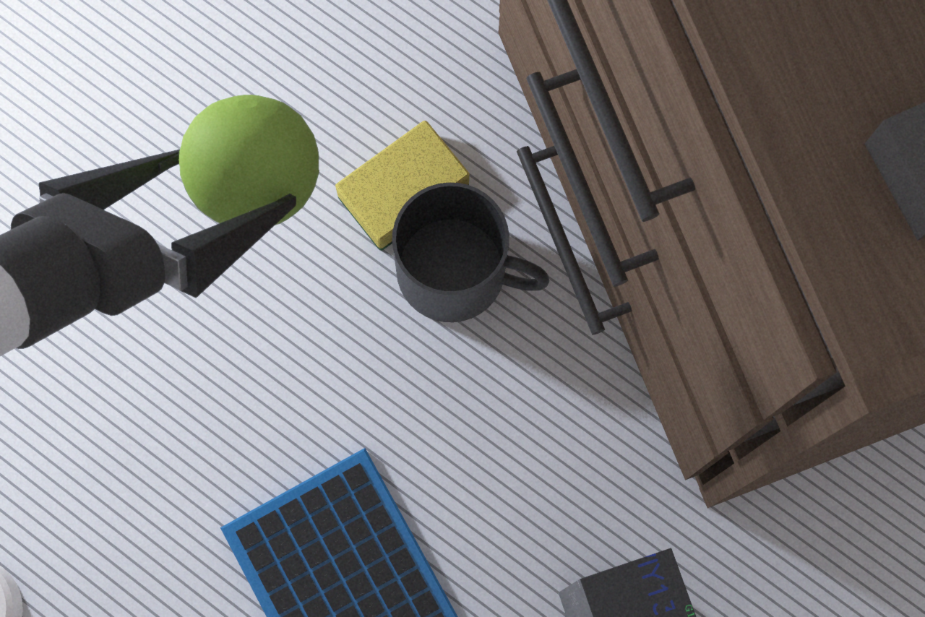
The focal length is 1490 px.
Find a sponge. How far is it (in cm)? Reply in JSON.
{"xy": [397, 180], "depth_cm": 121.9}
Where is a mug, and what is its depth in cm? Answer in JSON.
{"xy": [456, 253], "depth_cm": 123.5}
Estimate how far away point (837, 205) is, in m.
0.758
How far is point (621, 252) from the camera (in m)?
1.103
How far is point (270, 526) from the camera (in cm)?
116.9
